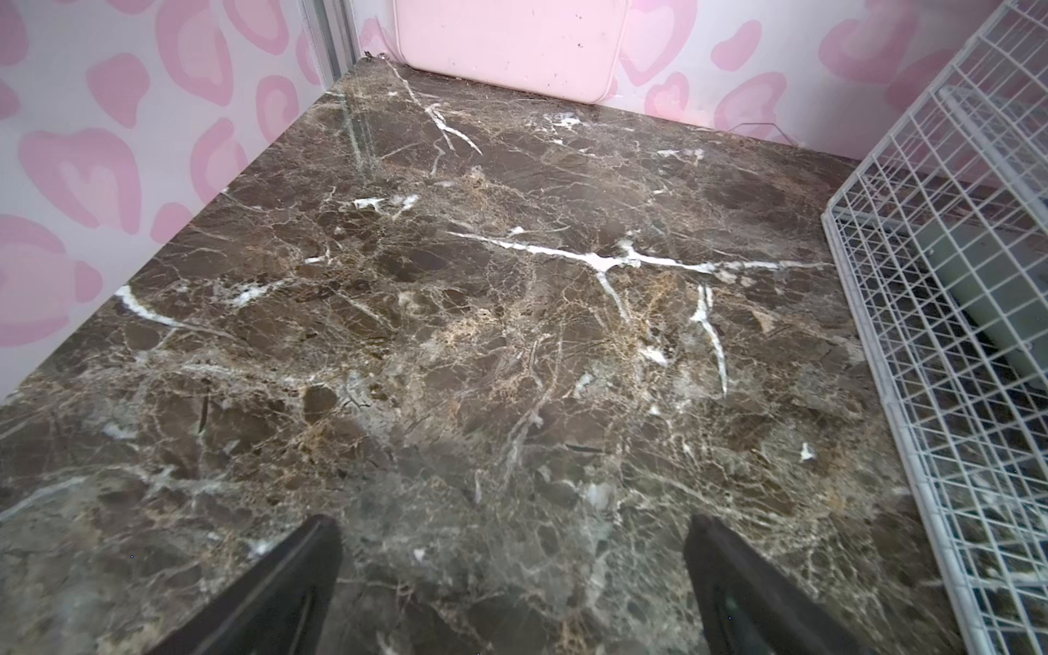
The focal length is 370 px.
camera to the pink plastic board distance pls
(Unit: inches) 12.8 inches
